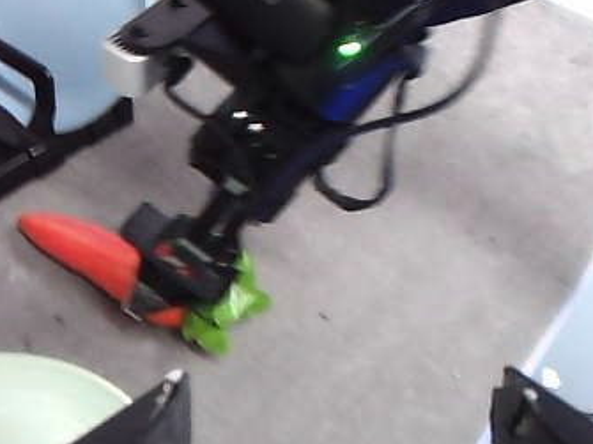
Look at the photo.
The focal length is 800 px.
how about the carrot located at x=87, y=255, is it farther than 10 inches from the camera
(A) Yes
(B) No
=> (A) Yes
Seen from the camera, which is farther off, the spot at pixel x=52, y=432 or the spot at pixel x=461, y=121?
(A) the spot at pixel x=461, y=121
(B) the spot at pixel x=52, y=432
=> (A) the spot at pixel x=461, y=121
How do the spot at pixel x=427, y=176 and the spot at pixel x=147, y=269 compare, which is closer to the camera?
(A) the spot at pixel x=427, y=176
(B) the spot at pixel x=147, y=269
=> (B) the spot at pixel x=147, y=269
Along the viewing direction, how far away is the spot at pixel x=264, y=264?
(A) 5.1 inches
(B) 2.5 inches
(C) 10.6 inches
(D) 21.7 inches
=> (D) 21.7 inches
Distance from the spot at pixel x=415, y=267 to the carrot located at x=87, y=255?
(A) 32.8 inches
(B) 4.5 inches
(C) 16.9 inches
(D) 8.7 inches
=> (D) 8.7 inches
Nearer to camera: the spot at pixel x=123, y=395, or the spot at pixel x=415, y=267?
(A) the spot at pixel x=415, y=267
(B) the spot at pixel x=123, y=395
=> (B) the spot at pixel x=123, y=395
